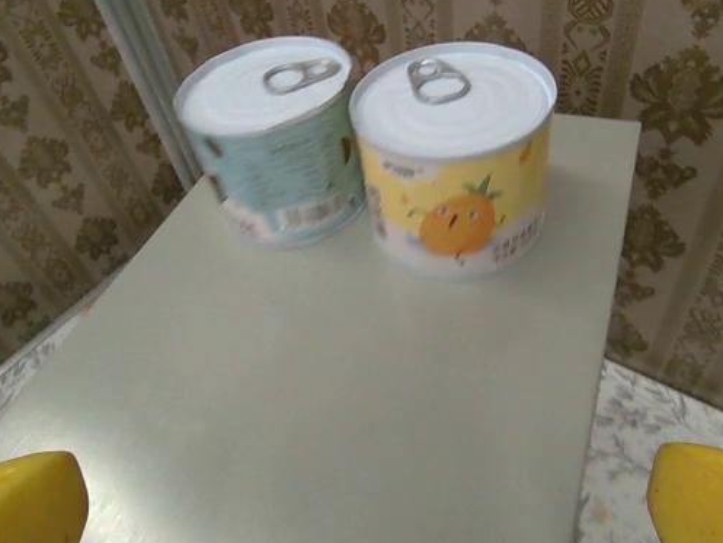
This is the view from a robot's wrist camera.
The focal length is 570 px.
Is the point at <694, 31> nearer than 20 cm to the camera or not? Answer yes or no.
no

Is the point at <288, 366> nearer than 13 cm to the camera or not? Answer yes or no.
no

Is the point at <40, 290> nearer than 130 cm to the camera or not? Answer yes or no.
yes

Is the point at <623, 518> nearer than 30 cm to the camera or not? Answer yes or no.
no

